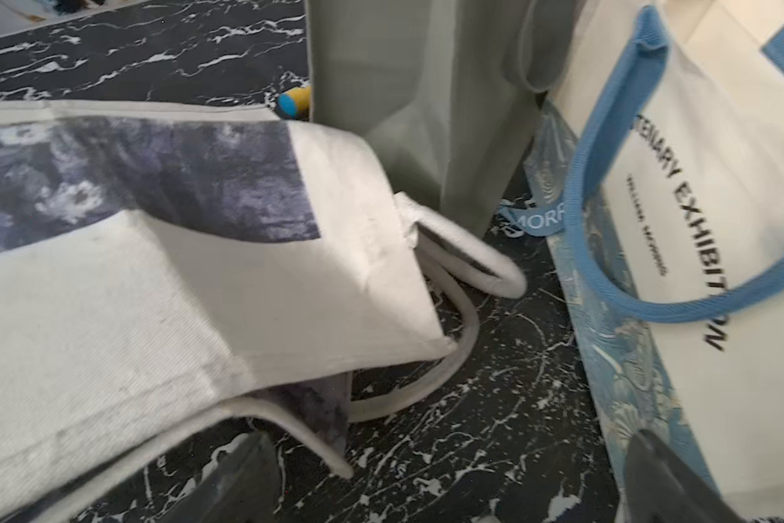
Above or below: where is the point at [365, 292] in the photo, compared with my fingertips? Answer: above
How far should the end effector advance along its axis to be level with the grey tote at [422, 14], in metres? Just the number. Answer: 0.281
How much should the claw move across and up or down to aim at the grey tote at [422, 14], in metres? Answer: 0.026 to the left, then 0.062 up
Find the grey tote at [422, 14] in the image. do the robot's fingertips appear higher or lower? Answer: lower
